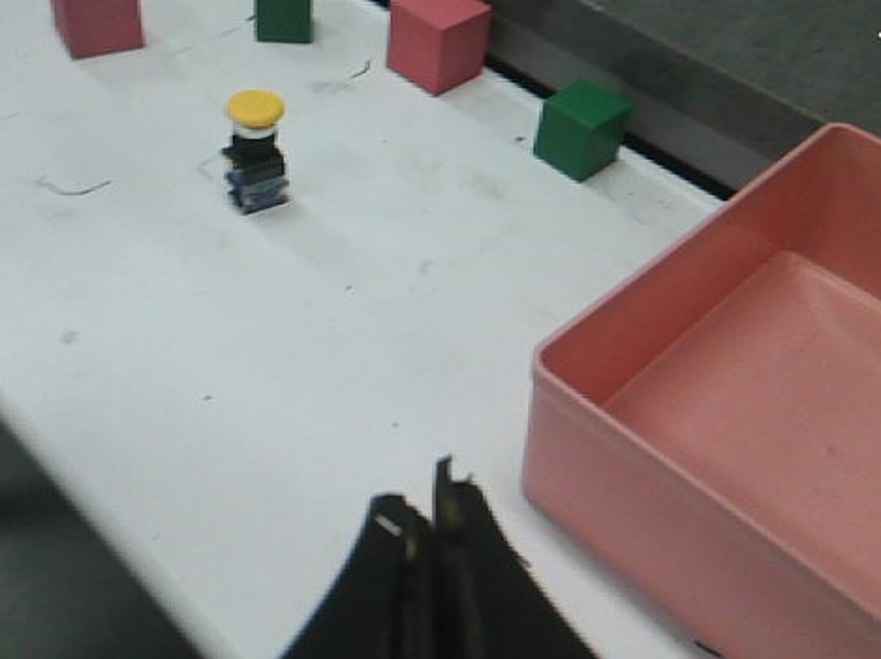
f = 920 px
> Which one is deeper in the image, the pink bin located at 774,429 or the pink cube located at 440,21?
pink cube
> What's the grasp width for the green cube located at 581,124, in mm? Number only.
63
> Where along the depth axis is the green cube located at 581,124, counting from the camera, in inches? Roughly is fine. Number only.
26
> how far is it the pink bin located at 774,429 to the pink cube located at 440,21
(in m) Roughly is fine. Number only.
0.40
